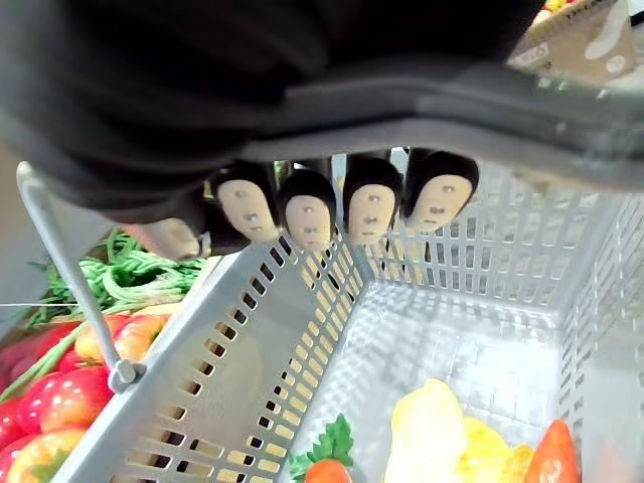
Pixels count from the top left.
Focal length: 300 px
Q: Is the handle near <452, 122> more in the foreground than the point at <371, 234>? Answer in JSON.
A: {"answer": true}
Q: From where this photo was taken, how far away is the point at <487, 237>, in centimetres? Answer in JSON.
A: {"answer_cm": 26}
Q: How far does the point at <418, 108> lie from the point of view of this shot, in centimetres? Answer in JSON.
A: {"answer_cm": 6}
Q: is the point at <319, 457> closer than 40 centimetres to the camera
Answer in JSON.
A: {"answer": true}
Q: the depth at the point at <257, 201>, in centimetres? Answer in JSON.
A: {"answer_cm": 8}
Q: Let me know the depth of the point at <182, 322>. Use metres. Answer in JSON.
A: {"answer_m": 0.18}
